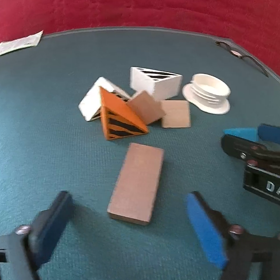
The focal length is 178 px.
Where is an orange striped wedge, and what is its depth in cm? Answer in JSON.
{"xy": [118, 117], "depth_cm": 14.0}
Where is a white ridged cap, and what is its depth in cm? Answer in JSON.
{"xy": [207, 91], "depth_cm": 18.2}
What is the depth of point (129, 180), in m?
0.119
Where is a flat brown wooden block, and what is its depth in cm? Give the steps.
Location: (136, 183)
Edge pixels: (117, 179), (157, 188)
Size in the image = √((157 − 117)² + (188 − 179)²) = 41 px
Physical size ≈ 2.8 cm
Depth = focal length × physical size / size in the image = 178 × 2.8 / 41 = 12.2 cm
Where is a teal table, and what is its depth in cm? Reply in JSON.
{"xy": [15, 130], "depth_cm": 16.1}
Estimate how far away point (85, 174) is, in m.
0.135
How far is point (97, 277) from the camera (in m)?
0.088
